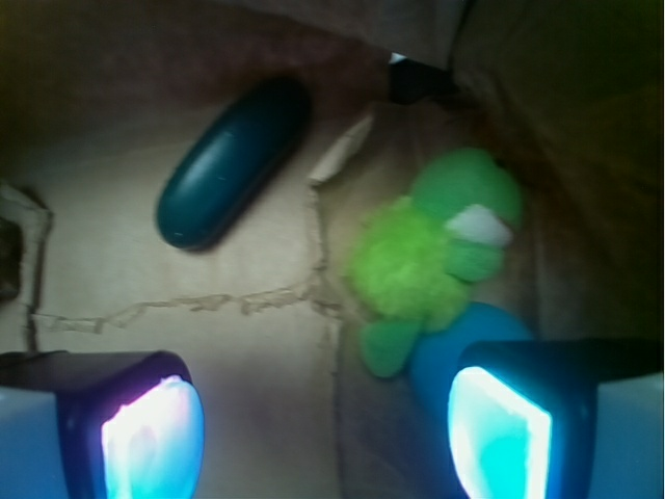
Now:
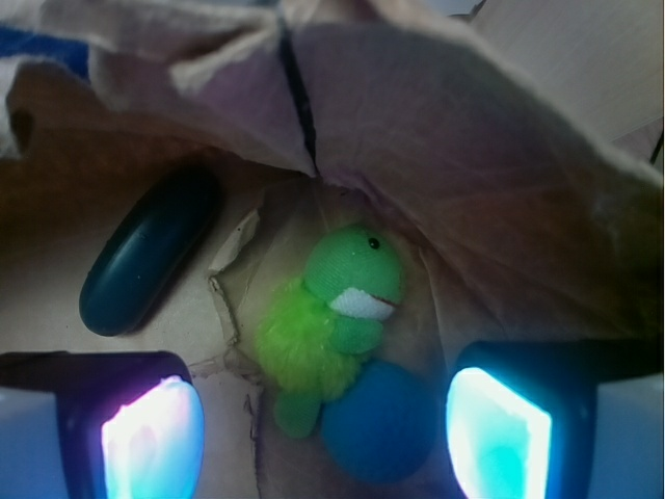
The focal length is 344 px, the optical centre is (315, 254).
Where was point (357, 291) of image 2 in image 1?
[482, 209]
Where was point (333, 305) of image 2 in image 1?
[450, 224]
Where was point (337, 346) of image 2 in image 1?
[451, 269]
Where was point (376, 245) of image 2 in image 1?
[502, 164]
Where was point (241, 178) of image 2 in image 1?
[334, 102]
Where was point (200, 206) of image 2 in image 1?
[295, 120]
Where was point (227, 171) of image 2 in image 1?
[319, 92]
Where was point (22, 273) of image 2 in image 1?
[91, 180]
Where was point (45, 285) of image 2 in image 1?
[116, 194]
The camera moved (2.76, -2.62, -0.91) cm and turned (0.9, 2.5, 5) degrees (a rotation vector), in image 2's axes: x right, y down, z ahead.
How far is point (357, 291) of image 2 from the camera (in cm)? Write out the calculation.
In image 1: (482, 209)
Lens distortion: small
With the camera's turn undone = (482, 209) rotated by (-0.9, -2.5, -5) degrees = (459, 202)
Disparity in x = 459 - 357 = 102 px
Pixels from centre = 459 - 315 = 144 px
Depth = (focal length · move right - pixels from centre · move ahead) / disparity = (344 · 2.76 - 144 · (-0.91)) / 102 = (949.44 - (-131.04)) / 102 = 1080.48 / 102 = 10.6 cm
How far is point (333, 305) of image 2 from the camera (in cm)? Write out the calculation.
In image 1: (450, 224)
Lens distortion: small
With the camera's turn undone = (450, 224) rotated by (-0.9, -2.5, -5) degrees = (430, 219)
Disparity in x = 430 - 333 = 97 px
Pixels from centre = 430 - 315 = 115 px
Depth = (focal length · move right - pixels from centre · move ahead) / disparity = (344 · 2.76 - 115 · (-0.91)) / 97 = (949.44 - (-104.65)) / 97 = 1054.09 / 97 = 10.9 cm
